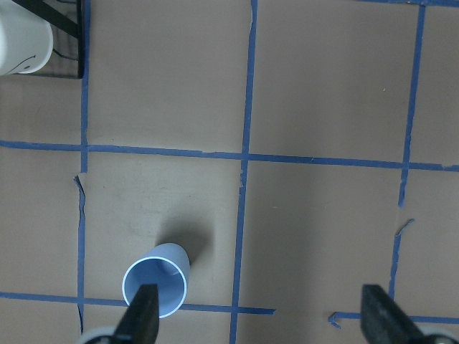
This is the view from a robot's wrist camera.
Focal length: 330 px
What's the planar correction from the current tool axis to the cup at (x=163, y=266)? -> Left by 12.0 centimetres, then down by 12.5 centimetres
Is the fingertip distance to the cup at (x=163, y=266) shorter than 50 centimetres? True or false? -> True
